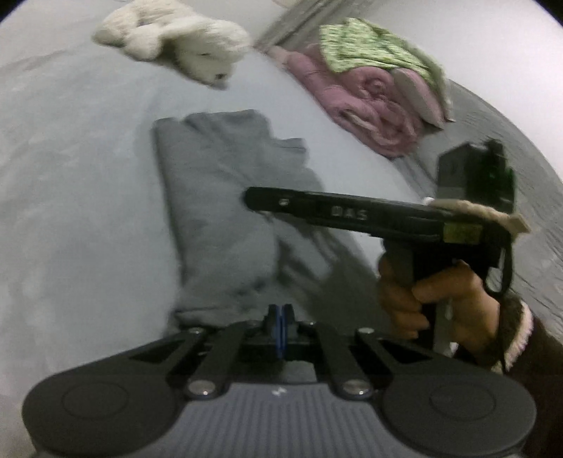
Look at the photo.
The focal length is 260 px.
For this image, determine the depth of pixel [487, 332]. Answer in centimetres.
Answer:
approx. 15.9 centimetres
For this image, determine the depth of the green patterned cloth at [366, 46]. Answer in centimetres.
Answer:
approx. 82.7 centimetres
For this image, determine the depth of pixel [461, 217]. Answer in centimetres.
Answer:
approx. 13.1 centimetres
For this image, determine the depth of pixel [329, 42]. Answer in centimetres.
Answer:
approx. 88.5 centimetres
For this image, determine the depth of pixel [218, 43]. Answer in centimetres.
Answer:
approx. 30.6 centimetres
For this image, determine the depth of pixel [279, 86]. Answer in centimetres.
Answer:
approx. 69.8 centimetres
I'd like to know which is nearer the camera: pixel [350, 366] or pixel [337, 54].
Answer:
pixel [350, 366]
